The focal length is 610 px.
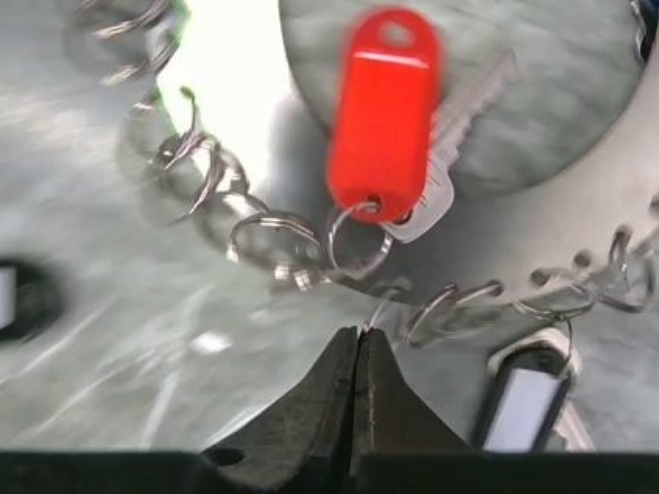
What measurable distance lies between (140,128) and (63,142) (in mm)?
19

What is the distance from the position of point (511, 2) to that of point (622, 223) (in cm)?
6.0

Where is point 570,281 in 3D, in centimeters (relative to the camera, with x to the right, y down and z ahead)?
(6.2, 0.9, 15.2)

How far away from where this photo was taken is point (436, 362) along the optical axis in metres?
0.170

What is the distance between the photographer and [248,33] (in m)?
0.140

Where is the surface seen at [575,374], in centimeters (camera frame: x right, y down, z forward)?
(7.2, 3.7, 17.2)

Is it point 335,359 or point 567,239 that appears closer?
point 335,359

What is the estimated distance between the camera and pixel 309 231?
151 millimetres

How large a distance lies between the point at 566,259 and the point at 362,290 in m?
0.053

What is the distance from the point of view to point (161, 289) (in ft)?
0.532

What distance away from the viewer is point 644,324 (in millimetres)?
167

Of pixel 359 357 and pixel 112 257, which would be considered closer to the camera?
pixel 359 357

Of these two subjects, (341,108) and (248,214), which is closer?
(341,108)

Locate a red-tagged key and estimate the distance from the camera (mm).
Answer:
(382, 112), 129 mm

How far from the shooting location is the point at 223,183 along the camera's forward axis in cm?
15.1

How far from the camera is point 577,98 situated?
14.8cm

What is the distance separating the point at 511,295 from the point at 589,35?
0.066 meters

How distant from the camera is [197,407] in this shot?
0.173m
